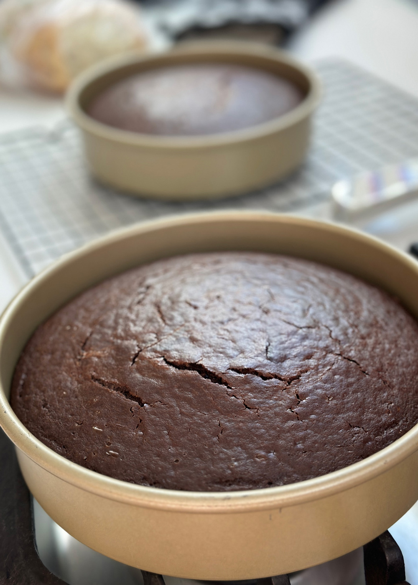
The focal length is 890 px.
Along its longest axis, the chocolate cake at pixel (195, 100) measures 19.1 cm.
Straight-line distance, the golden round cake pan at pixel (197, 153) to the chocolate cake at pixel (195, 100): 8.4 cm.
The cake pan rim at pixel (197, 139) is at a depth of 72.2 cm.
Size-wise, of the golden round cake pan at pixel (197, 153) and the cake pan rim at pixel (197, 139), the bigger one is the cake pan rim.
